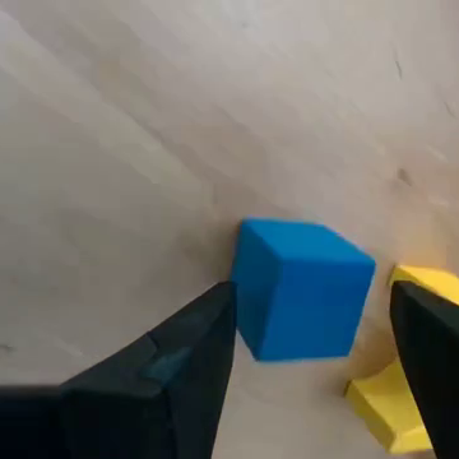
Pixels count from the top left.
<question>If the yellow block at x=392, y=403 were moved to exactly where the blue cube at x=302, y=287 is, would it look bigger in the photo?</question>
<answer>yes</answer>
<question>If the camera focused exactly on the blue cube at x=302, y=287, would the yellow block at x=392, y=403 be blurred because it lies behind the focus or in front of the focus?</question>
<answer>behind the focus</answer>
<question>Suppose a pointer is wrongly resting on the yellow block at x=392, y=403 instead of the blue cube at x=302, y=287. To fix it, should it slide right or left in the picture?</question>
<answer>left</answer>
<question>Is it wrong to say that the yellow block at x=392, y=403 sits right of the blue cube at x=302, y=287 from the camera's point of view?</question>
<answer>no</answer>
